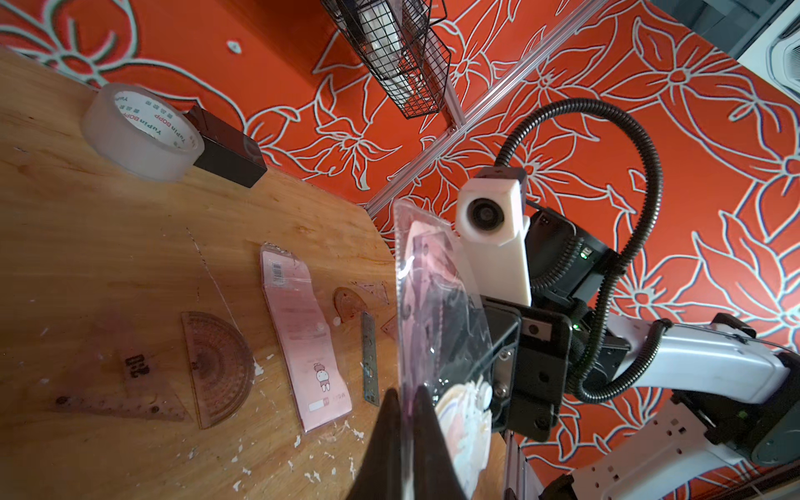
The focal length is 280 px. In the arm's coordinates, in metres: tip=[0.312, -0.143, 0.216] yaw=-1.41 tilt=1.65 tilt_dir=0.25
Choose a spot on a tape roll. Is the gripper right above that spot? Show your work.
Tape roll: pixel (134, 129)
Going straight down, the gripper lands: below the image
Offset right in the image ≈ -0.251 m
Offset up in the image ≈ 0.235 m
Image right, in the arm's axes = (cos(yaw), sin(yaw)) = (cos(-1.41), sin(-1.41)) = (0.160, -0.987)
Image up, in the arm's axes = (-sin(yaw), cos(yaw)) = (0.987, 0.160)
Move = offset right · image right + offset up · image up = -0.251 · (0.160, -0.987) + 0.235 · (0.987, 0.160) = (0.192, 0.285) m
Goal = tip + move = (0.312, -0.143) + (0.192, 0.285) = (0.504, 0.142) m
Distance to move = √(0.192² + 0.285²) = 0.344 m
Lined up (within 0.02 m)? 0.344 ≥ 0.02, so no
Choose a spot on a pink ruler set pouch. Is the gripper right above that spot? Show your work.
Pink ruler set pouch: pixel (298, 320)
Going straight down, the gripper lands: below the image
Offset right in the image ≈ 0.004 m
Offset up in the image ≈ 0.239 m
Image right, in the arm's axes = (cos(yaw), sin(yaw)) = (cos(-1.41), sin(-1.41)) = (0.160, -0.987)
Image up, in the arm's axes = (-sin(yaw), cos(yaw)) = (0.987, 0.160)
Move = offset right · image right + offset up · image up = 0.004 · (0.160, -0.987) + 0.239 · (0.987, 0.160) = (0.237, 0.034) m
Goal = tip + move = (0.312, -0.143) + (0.237, 0.034) = (0.549, -0.109) m
Distance to move = √(0.237² + 0.034²) = 0.239 m
Lined up (within 0.02 m)? 0.239 ≥ 0.02, so no
